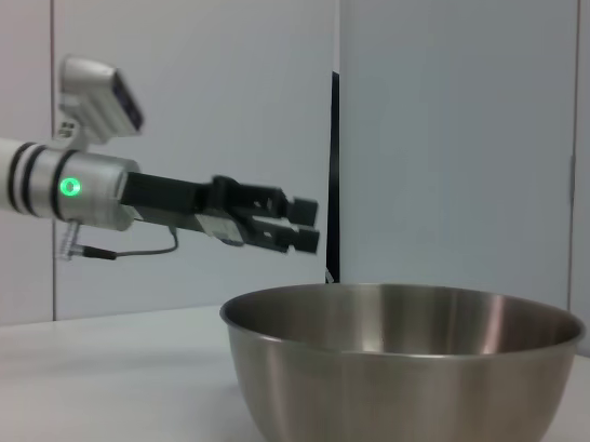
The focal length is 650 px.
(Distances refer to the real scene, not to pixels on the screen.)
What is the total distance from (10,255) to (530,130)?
615 millimetres

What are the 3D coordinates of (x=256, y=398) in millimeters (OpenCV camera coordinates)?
(-21, 99, 364)

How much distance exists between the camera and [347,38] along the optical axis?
99.2 centimetres

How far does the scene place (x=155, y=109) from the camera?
853 mm

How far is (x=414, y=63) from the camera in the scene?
87.6 cm

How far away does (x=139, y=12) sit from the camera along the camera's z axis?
0.830 metres

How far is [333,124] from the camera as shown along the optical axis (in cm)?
102.8

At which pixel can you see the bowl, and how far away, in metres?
(397, 385), 0.310 metres

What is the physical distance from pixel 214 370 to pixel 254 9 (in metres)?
0.538

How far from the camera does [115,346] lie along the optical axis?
2.265 ft

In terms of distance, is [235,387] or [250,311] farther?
[235,387]

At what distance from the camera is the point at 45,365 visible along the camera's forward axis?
2.009 ft

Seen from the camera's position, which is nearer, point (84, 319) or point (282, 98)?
point (84, 319)

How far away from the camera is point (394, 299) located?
1.686 feet

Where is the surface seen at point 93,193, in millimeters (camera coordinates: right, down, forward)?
(-156, -21, 508)

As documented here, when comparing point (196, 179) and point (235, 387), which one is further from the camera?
point (196, 179)

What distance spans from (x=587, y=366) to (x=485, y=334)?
249 millimetres

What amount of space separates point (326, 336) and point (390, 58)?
528 millimetres
